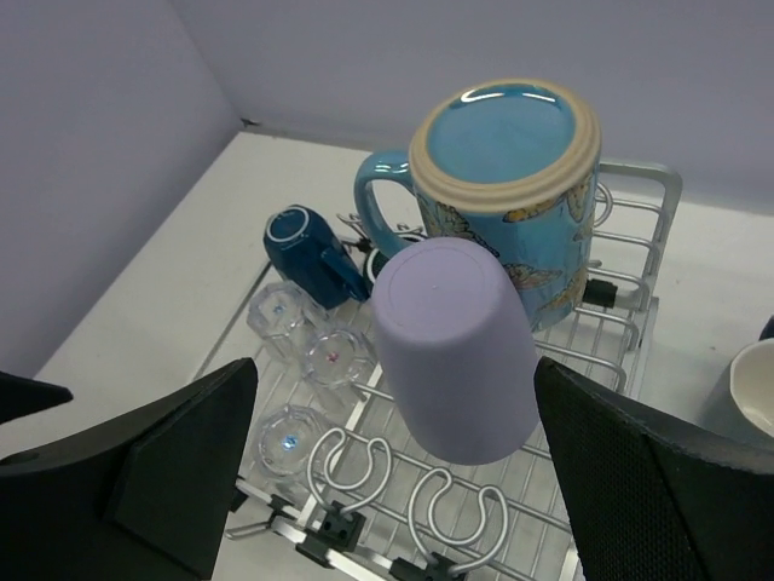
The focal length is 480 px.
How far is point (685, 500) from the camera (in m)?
0.070
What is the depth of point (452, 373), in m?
0.178
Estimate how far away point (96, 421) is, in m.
0.620
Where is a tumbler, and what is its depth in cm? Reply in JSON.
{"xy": [454, 345], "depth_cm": 16.8}
